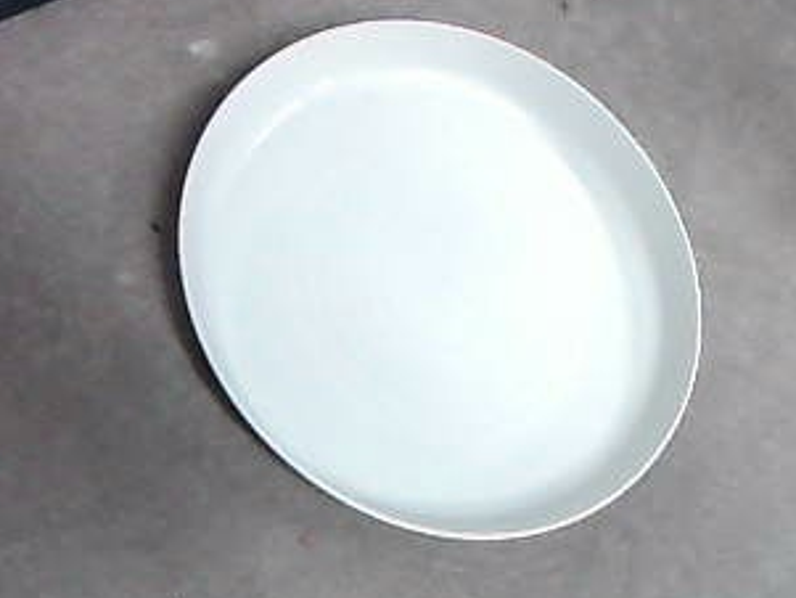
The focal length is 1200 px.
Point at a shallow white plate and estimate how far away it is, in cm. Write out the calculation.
Position in the image: (442, 284)
Edge pixels: (234, 94), (647, 465)
Size in the image = √((647 - 234)² + (465 - 94)²) = 555 px
Physical size ≈ 18.8 cm
Distance from the camera = focal length · physical size / size in the image = 1200 · 18.8 / 555 = 40.6 cm
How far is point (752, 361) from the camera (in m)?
0.47
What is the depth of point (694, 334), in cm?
44.6
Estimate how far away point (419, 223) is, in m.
0.42
